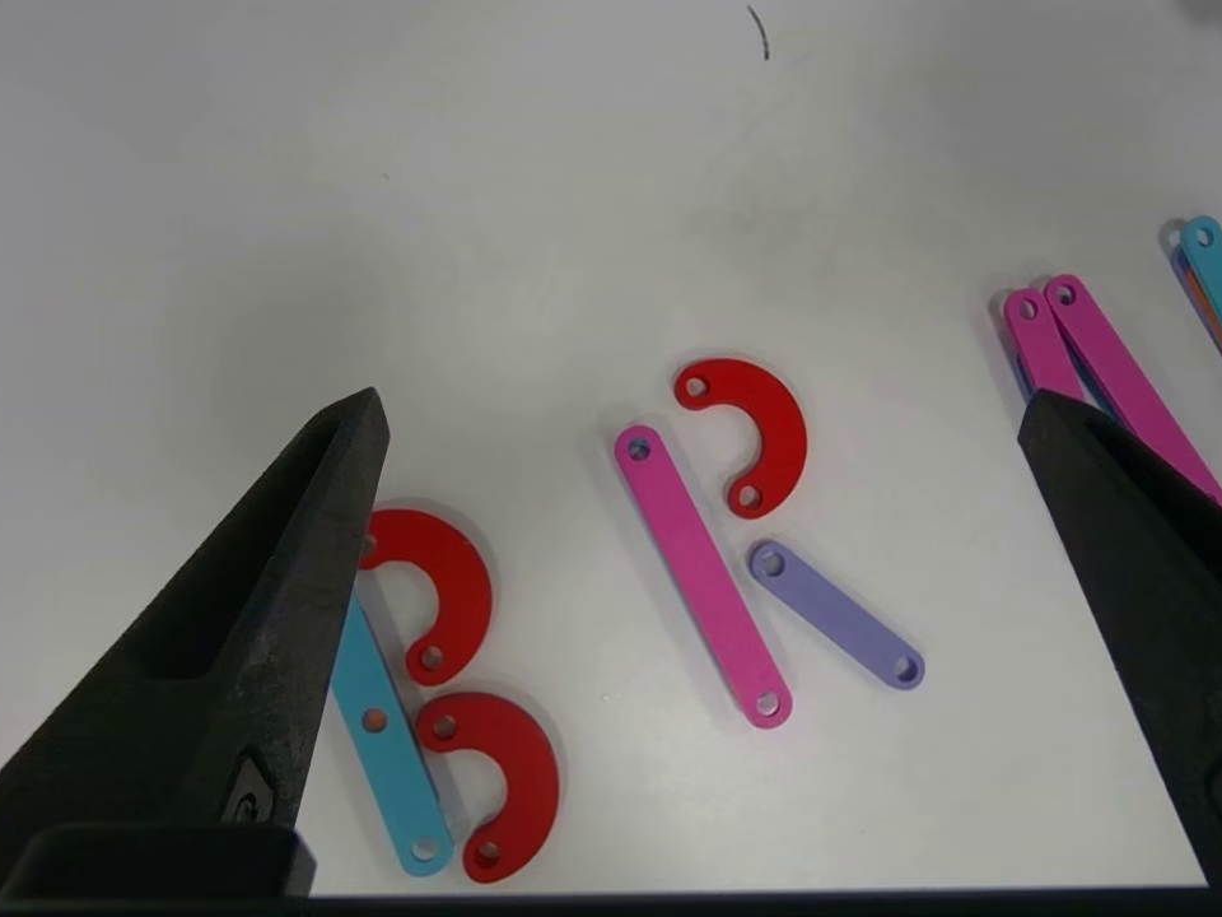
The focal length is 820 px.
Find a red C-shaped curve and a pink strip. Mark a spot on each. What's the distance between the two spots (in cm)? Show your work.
Red C-shaped curve: at (724, 380), depth ≈ 34.7 cm
Pink strip: at (651, 475), depth ≈ 32.9 cm
Gap in the image plane ≈ 5.1 cm
Depth gap = 34.7 - 32.9 = 1.8 cm
Straight-line distance = sqrt(gap in the image plane^2 + depth gap^2) = sqrt(5.1^2 + 1.8^2) = 5.4 cm
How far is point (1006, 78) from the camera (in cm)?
38.4
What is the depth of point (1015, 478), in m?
0.361
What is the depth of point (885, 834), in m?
0.337
